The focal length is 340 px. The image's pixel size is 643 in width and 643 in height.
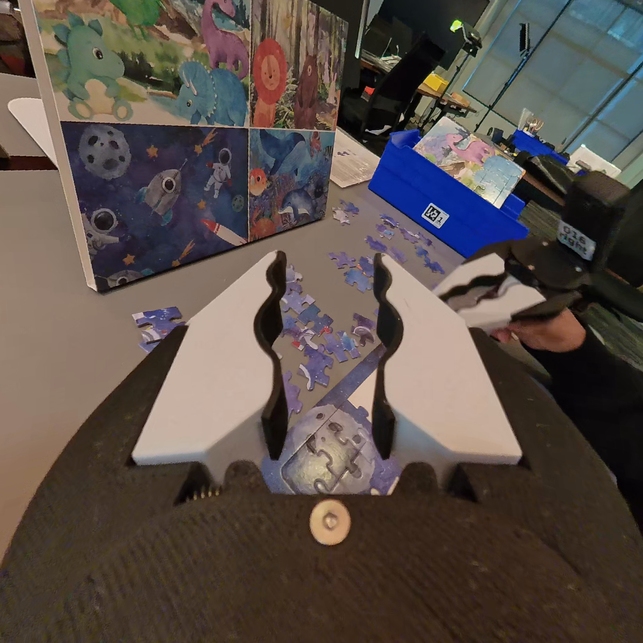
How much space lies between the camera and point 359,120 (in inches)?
81.16

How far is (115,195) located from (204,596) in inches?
9.65

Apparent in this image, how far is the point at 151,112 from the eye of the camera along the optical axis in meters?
0.220

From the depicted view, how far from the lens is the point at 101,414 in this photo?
0.074 m

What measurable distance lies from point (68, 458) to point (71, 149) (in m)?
0.203

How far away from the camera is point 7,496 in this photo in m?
0.168

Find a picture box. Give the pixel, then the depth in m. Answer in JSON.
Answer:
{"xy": [175, 94], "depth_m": 0.228}

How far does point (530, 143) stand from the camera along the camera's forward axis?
2070mm

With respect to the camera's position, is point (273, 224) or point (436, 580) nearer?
point (436, 580)

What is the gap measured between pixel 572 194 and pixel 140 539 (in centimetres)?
35.5

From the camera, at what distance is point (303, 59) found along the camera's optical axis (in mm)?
311

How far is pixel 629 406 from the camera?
0.366 metres

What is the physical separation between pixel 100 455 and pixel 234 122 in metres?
0.287

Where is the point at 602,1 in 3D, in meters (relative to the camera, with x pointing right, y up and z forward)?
(4.017, 4.590, 4.220)

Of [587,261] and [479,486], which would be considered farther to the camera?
[587,261]

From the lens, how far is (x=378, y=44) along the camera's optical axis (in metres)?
3.569

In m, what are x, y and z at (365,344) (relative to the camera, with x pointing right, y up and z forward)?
(0.045, -0.018, 0.335)

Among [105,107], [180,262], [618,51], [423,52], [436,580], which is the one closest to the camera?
[436,580]
